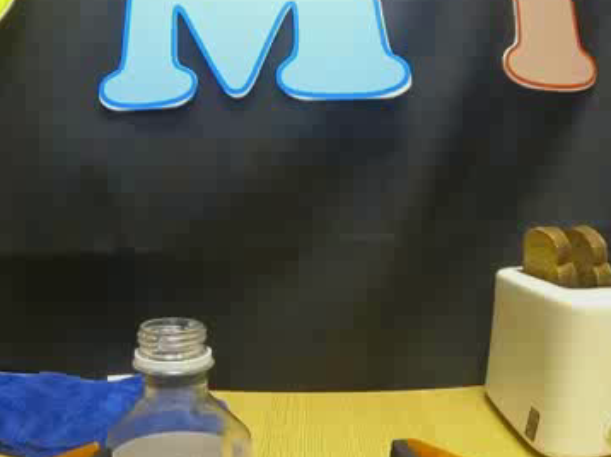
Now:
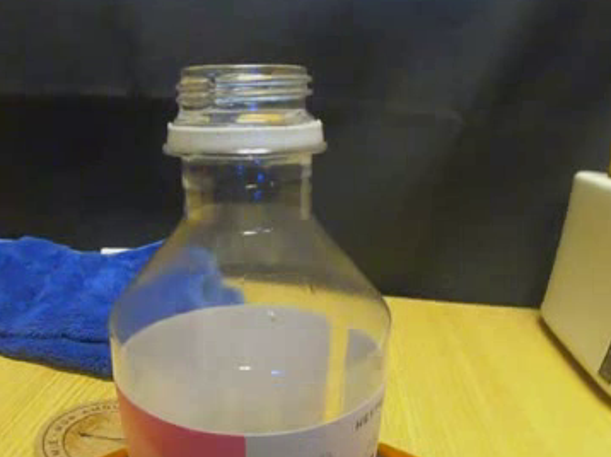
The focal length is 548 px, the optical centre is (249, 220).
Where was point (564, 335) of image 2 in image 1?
[500, 404]
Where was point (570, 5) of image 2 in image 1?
[483, 116]
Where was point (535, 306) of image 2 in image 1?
[479, 383]
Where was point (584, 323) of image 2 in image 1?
[512, 394]
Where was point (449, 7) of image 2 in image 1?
[375, 141]
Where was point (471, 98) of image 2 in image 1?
[402, 217]
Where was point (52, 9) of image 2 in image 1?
[42, 172]
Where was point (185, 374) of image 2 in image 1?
out of view
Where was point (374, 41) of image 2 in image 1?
[314, 181]
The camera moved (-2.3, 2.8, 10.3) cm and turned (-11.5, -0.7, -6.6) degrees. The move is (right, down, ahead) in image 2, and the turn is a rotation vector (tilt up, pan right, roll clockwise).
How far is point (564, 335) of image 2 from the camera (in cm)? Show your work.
In image 1: (500, 404)
Lens distortion: too large to triangulate
Estimated depth ≈ 37.7 cm
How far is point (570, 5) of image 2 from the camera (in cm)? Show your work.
In image 1: (483, 116)
Lens distortion: too large to triangulate
Estimated depth ≈ 41.5 cm
